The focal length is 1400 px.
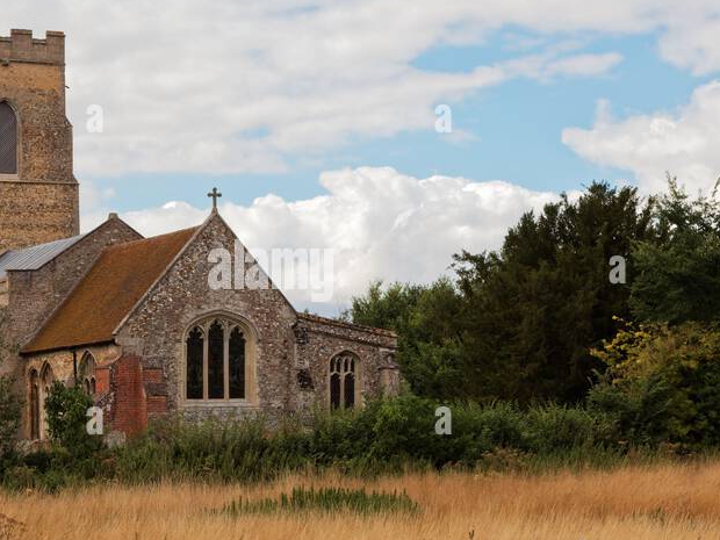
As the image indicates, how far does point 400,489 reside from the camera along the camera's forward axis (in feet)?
68.3

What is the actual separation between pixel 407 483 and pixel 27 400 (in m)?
23.6

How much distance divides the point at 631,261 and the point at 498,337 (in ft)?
17.4

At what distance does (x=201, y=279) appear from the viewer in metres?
38.9

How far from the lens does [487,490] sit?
66.2 ft

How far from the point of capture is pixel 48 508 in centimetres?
1689

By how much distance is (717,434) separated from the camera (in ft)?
105

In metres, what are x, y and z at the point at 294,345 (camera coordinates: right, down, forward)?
(-1.88, 2.16, 40.06)

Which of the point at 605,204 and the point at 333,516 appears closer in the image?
the point at 333,516

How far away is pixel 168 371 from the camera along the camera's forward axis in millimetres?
38227

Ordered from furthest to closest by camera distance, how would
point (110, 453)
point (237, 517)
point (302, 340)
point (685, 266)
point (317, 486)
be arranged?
point (302, 340) → point (685, 266) → point (110, 453) → point (317, 486) → point (237, 517)

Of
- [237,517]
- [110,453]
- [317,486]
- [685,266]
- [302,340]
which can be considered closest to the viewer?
[237,517]

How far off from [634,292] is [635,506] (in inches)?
678

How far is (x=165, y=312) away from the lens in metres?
38.3

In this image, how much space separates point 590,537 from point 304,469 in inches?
445

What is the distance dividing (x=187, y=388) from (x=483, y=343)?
9989 millimetres

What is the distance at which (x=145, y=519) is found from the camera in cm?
1561

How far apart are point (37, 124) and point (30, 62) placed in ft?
8.84

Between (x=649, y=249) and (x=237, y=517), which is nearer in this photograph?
(x=237, y=517)

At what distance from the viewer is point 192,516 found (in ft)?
52.7

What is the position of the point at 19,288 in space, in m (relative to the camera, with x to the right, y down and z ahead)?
(-10.68, 0.57, 43.45)

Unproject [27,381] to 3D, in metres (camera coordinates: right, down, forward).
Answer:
(-10.36, 3.47, 43.11)

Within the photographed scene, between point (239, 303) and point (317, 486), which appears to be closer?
point (317, 486)
